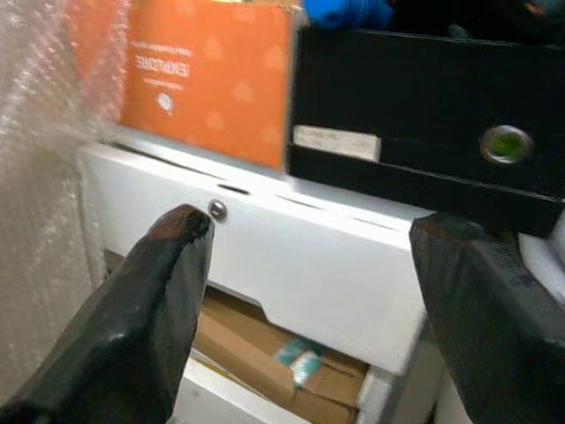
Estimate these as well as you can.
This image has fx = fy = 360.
Note to self: check how much farther point (257, 88) is from the camera than point (525, 20). Round it.

Just about 10cm.

Let me know the depth of point (381, 34). Round it.

About 22cm.

the depth at point (101, 175)? Round it.

Looks like 38cm.

Is point (425, 217) more distant from the camera than 4cm?

yep

